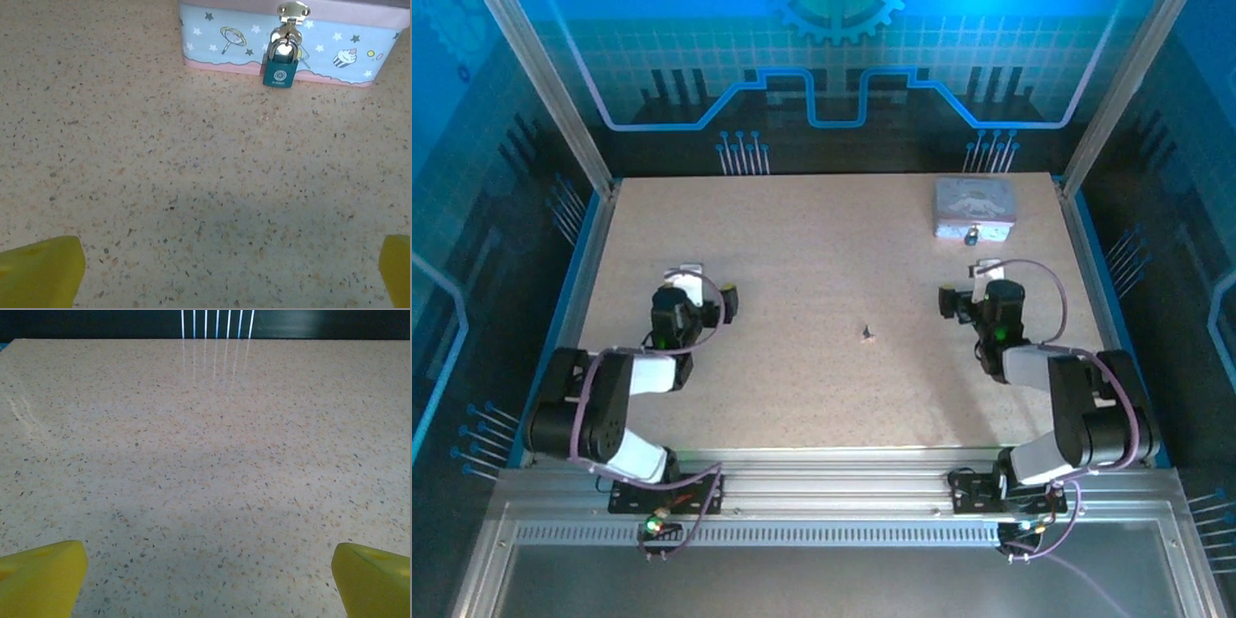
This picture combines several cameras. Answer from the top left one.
If we only count the gripper's forward direction, how far is the padlock at 278,71 from the fingertips? No need to be exact. Tell me briefly. The axial distance from the jaws to the padlock at 278,71 is 18 cm.
Test item: indicate whether the padlock at 278,71 is located left or right of the gripper. Tell me briefly. In this image, the padlock at 278,71 sits on the gripper's right.
